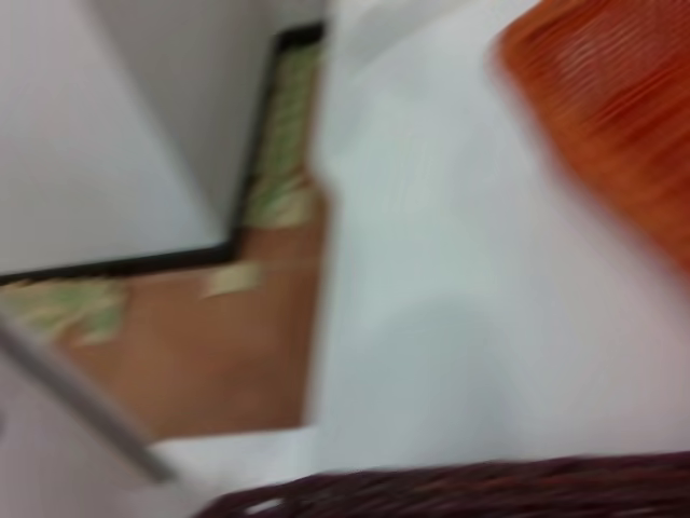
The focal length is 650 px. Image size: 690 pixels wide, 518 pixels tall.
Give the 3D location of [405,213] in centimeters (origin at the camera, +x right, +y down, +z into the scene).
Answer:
(3.7, -3.3, 45.4)

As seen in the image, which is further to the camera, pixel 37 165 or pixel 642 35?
pixel 37 165

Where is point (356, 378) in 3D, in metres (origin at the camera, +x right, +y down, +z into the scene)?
(0.002, 0.069, 0.383)

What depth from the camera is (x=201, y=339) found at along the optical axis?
3.936 ft

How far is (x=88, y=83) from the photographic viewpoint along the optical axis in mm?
1007

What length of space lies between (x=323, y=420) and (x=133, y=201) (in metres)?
0.95

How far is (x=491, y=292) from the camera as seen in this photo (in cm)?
39.9

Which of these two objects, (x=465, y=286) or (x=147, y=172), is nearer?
(x=465, y=286)

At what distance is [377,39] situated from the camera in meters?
0.59

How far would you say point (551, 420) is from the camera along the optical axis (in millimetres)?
345

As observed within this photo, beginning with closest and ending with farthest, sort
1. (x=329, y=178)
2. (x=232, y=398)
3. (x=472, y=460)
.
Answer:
1. (x=472, y=460)
2. (x=329, y=178)
3. (x=232, y=398)

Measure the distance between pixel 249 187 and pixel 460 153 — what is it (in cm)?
100.2

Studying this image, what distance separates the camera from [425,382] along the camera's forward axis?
0.37 meters

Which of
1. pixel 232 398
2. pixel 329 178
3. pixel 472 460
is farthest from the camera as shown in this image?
pixel 232 398

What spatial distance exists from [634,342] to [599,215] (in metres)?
0.09

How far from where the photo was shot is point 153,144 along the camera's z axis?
1.10 metres

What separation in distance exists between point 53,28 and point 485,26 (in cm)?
66.3

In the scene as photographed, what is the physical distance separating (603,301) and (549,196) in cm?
8.8

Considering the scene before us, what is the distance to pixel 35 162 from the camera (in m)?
1.13

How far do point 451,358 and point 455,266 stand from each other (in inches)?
2.64

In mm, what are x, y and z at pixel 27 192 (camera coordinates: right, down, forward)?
(-588, -123, 1193)

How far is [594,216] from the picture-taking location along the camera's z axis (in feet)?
1.38
